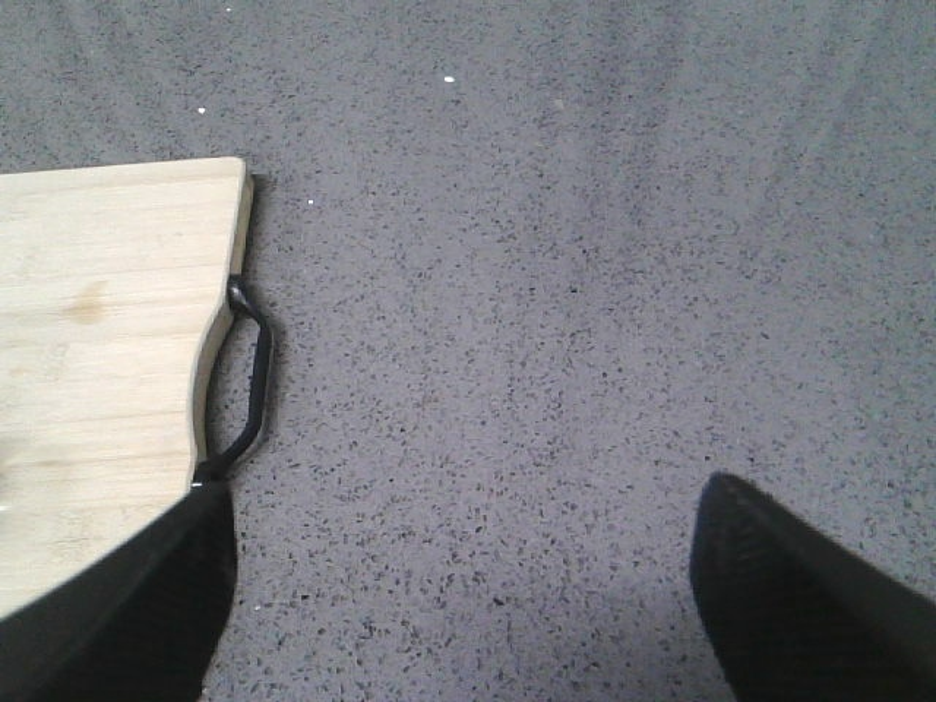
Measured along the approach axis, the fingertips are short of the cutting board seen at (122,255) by 24.8 centimetres.
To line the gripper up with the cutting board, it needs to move 16.9 centimetres to the left.
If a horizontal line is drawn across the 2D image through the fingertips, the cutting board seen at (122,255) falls above it.
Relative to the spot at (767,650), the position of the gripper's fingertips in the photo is higher.
